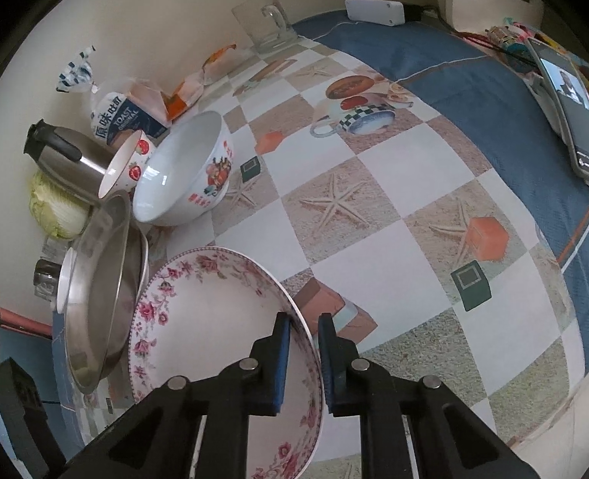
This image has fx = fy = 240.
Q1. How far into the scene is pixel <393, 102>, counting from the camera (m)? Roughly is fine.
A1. Approximately 0.17 meters.

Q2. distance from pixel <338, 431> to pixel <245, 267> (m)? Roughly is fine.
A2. Approximately 0.12 meters.

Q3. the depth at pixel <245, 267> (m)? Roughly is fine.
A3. Approximately 0.14 meters.

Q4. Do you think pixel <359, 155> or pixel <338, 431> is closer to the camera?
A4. Pixel <338, 431>.

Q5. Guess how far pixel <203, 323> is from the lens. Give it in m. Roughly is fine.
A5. Approximately 0.16 meters.

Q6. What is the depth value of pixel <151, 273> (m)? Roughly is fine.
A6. Approximately 0.22 meters.

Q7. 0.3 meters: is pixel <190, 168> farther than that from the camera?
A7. Nope.

